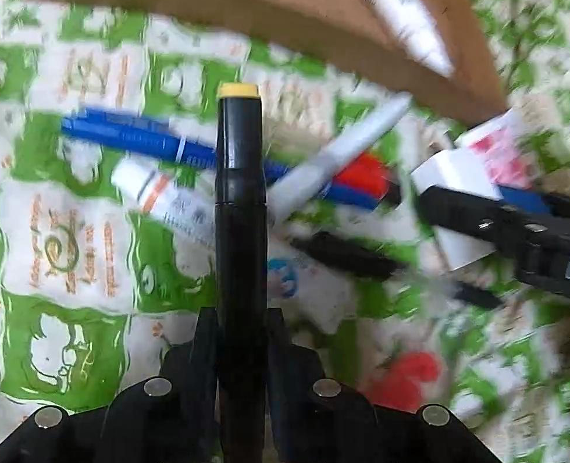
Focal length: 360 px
* **the spot at (381, 111) distance from lens:** 16.5 centimeters
* **the spot at (54, 86) range from camera:** 11.2 centimeters
* **the spot at (152, 263) z-depth:** 11.2 centimeters
* **sensor-to-spot at (503, 110) distance:** 17.9 centimeters
* **d(the spot at (503, 110), the spot at (297, 187)):** 15.0 centimeters
* **which nearer the spot at (297, 187) or the spot at (71, 245):** the spot at (71, 245)
* **3D distance between the spot at (71, 245) and the spot at (54, 86):** 6.7 centimeters
